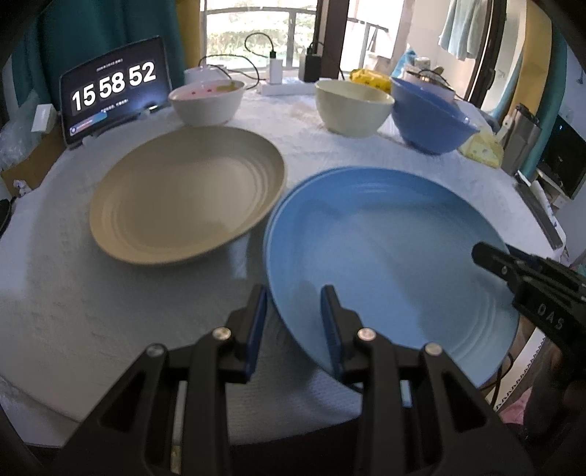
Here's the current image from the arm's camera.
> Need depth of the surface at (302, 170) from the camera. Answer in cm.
Around 24 cm.
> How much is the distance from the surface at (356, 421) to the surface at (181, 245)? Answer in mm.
It comes to 173 mm.
